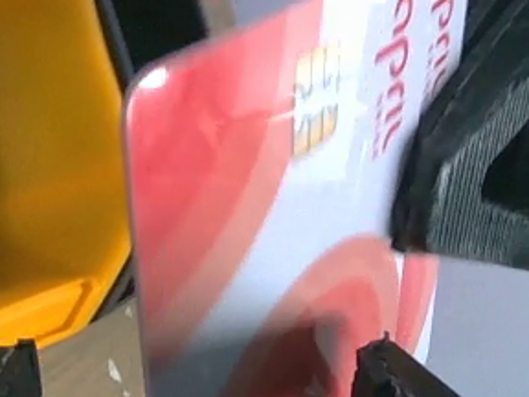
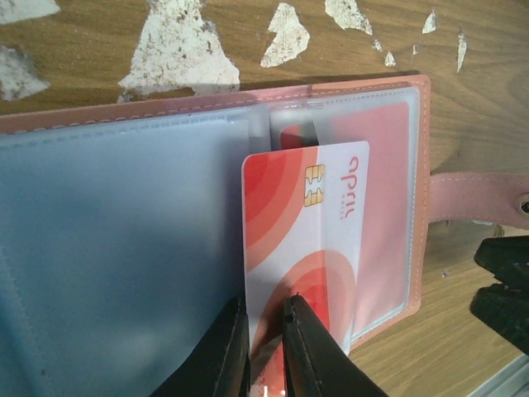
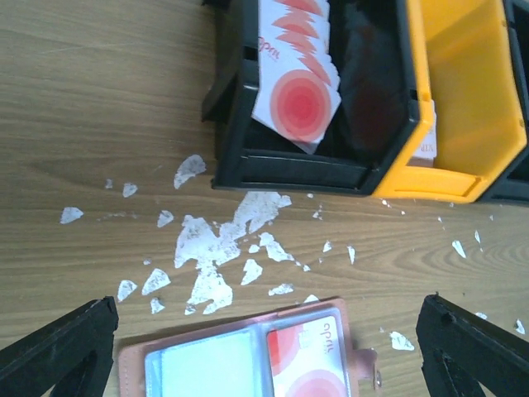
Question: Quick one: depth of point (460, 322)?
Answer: 2.9 in

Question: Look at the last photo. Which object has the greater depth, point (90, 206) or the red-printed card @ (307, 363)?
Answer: the red-printed card @ (307, 363)

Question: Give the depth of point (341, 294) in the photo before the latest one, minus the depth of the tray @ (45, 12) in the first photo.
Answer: -6.4 in

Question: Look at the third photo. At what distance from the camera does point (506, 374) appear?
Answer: 2.4 in

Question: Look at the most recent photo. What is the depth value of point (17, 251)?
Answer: 6.6 in

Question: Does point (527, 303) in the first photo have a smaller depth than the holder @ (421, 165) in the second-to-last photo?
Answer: no

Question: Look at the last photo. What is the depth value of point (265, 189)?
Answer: 8.0 in

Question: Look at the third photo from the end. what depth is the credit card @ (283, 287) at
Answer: 3.1 in

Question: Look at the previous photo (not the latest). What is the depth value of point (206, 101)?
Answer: 3.2 in

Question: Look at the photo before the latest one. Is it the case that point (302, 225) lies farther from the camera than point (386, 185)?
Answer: no

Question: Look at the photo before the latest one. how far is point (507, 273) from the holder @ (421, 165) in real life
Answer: 2.5 in

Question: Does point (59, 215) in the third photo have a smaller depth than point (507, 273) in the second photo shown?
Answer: no

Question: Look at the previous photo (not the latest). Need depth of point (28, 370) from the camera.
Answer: 2.6 in

